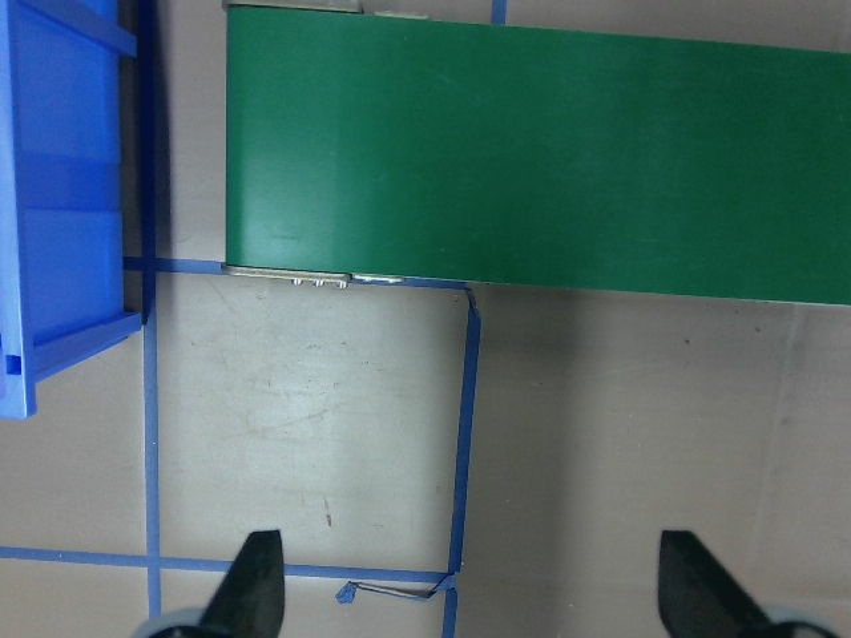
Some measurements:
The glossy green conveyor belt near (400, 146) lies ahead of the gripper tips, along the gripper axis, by 23 cm.
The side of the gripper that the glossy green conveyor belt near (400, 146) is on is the left.
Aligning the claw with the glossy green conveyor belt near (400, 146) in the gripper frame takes 3 cm to the left and 14 cm up.
